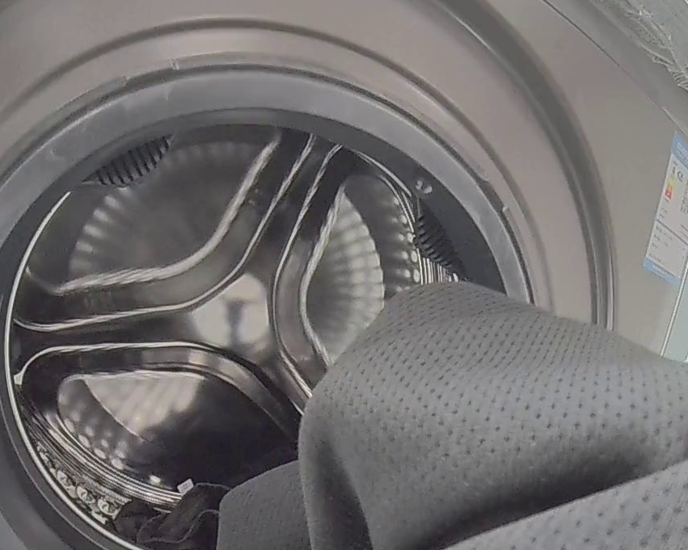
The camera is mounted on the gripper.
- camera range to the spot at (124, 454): 43.8 centimetres
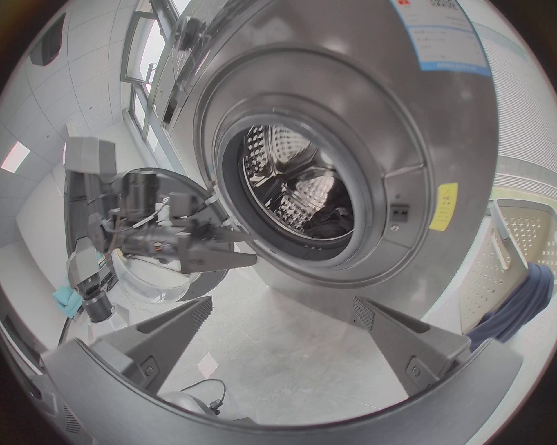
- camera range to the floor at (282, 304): 59.0 centimetres
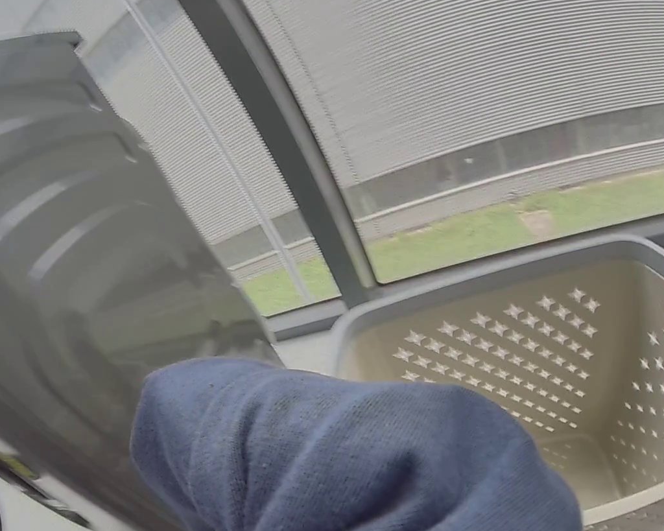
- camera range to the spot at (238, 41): 56.1 centimetres
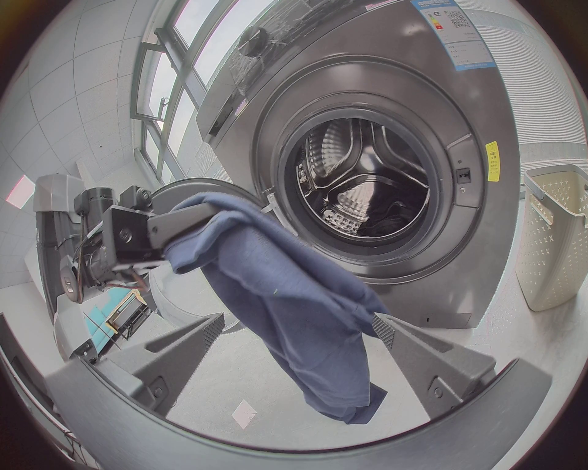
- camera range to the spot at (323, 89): 18.1 centimetres
